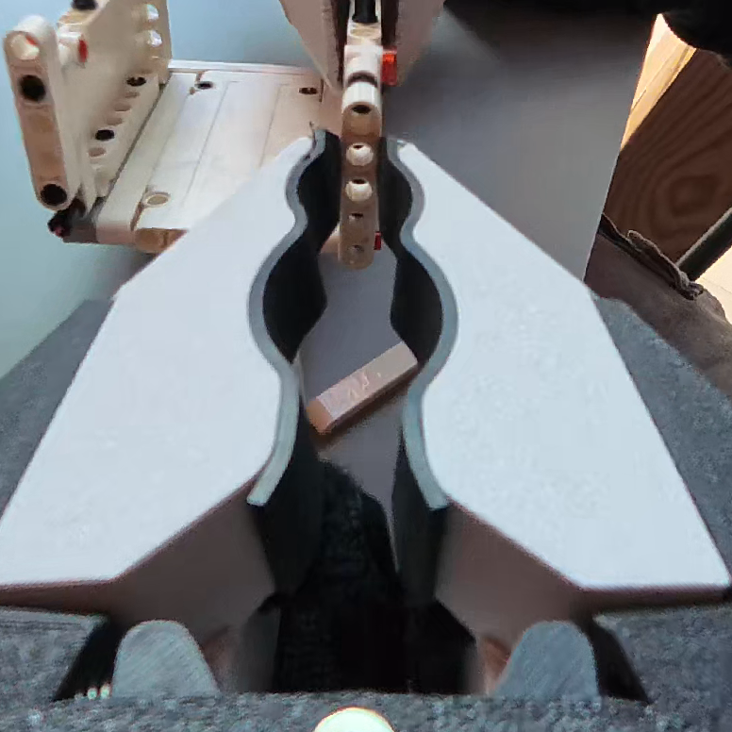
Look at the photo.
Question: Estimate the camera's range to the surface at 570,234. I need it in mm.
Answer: 275 millimetres from the camera.

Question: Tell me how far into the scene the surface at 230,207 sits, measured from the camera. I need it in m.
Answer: The depth is 0.111 metres.

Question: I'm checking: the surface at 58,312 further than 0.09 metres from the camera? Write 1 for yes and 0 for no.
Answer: 1

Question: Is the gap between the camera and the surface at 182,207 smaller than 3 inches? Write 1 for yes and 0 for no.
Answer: 0

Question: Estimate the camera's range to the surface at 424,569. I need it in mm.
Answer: Maybe 83 millimetres.

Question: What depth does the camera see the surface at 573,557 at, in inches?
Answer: Looks like 2.8 inches.

